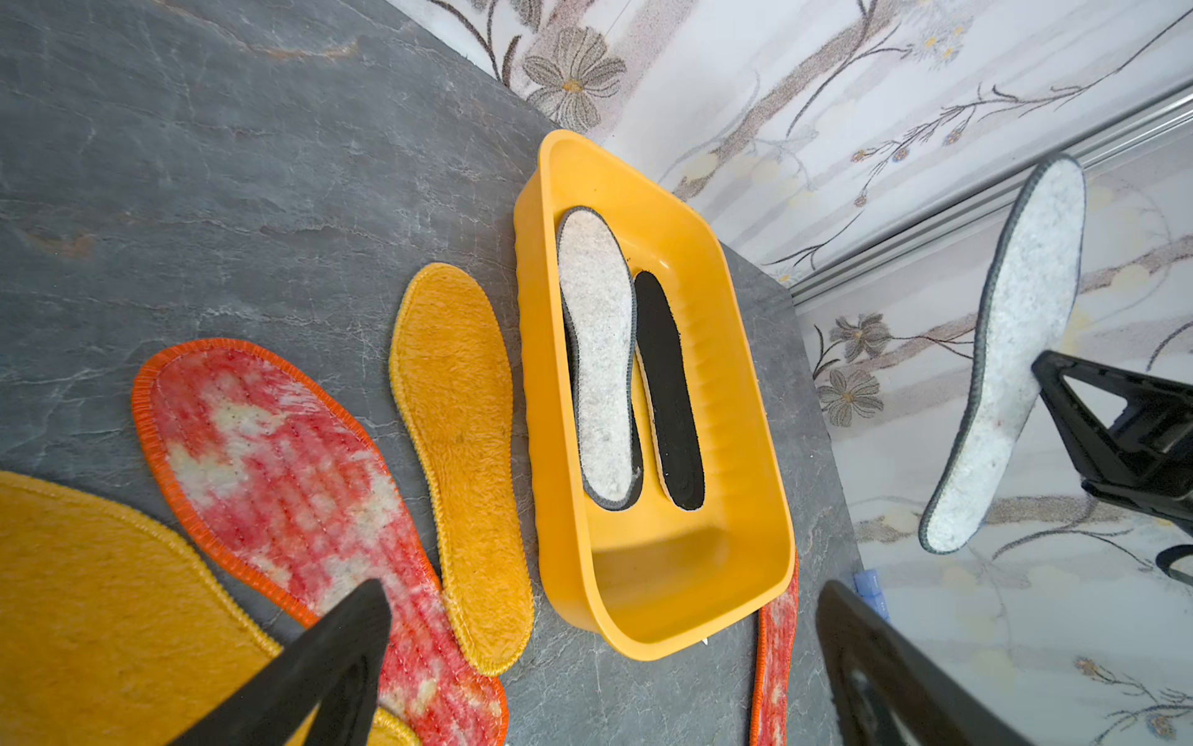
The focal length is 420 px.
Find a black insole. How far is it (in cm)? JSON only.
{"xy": [660, 353], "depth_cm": 41.6}
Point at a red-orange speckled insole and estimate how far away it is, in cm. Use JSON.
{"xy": [271, 472], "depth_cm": 19.0}
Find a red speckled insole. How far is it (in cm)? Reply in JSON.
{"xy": [780, 612], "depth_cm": 43.4}
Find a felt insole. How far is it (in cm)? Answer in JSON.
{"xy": [1029, 293], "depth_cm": 24.9}
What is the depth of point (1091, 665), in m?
0.52
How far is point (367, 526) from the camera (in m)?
0.21
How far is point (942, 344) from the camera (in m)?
0.68
